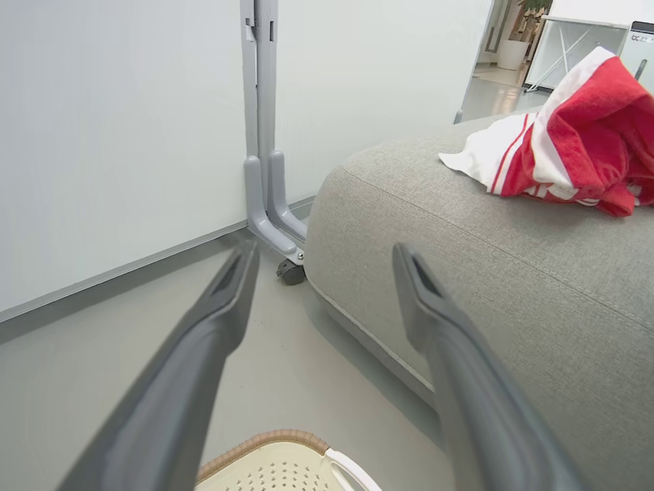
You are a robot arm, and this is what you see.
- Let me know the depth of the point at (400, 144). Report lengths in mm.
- About 527 millimetres from the camera.
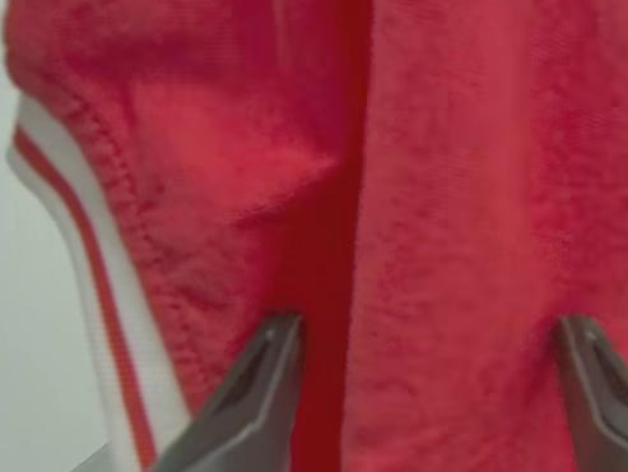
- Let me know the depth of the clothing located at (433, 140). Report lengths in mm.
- About 98 millimetres from the camera.
